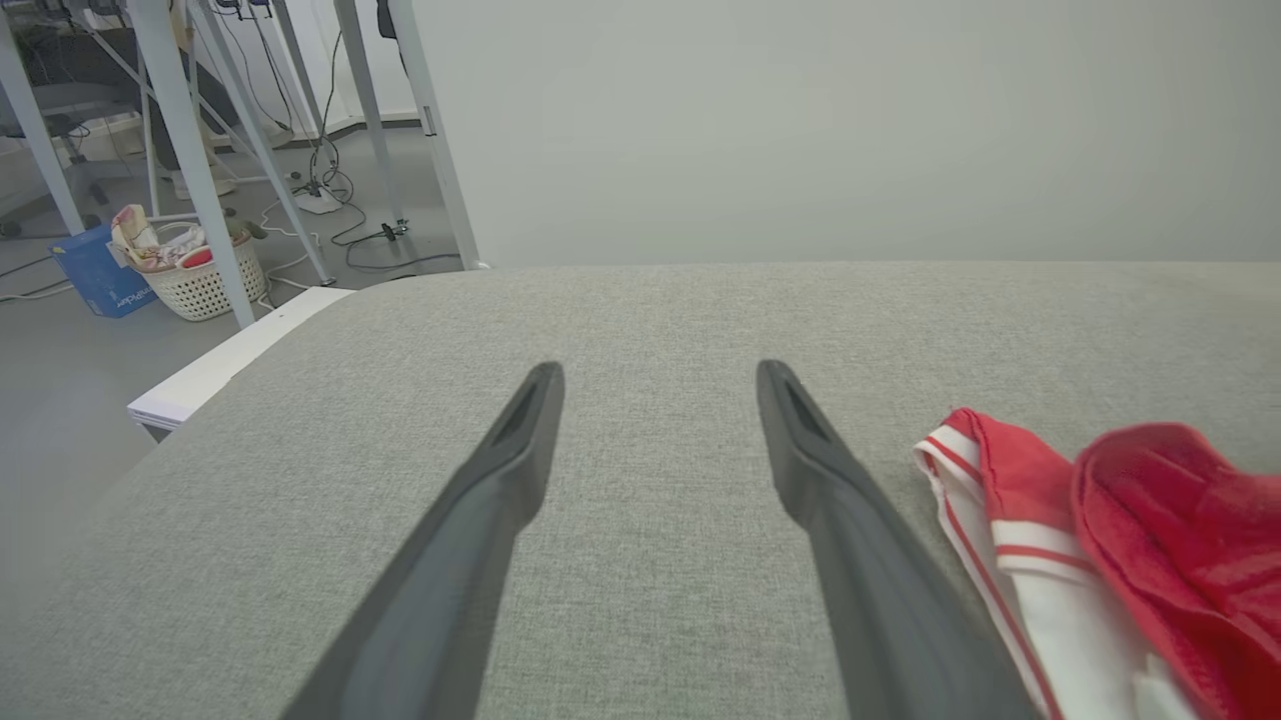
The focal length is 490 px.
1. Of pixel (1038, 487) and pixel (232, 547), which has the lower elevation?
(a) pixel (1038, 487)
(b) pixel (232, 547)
b
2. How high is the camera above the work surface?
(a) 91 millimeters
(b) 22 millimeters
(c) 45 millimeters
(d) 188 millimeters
d
